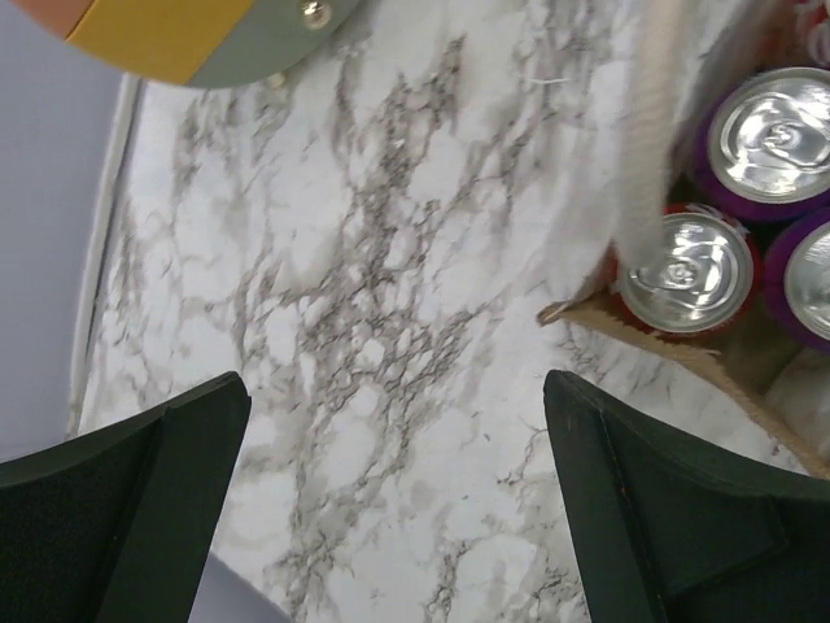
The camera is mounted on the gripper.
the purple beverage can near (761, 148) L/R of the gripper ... right
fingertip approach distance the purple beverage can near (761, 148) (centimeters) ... 10.6
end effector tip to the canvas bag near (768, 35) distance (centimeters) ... 22.6
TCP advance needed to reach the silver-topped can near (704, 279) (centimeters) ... 7.2
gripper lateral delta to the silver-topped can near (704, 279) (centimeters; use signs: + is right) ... 13.3
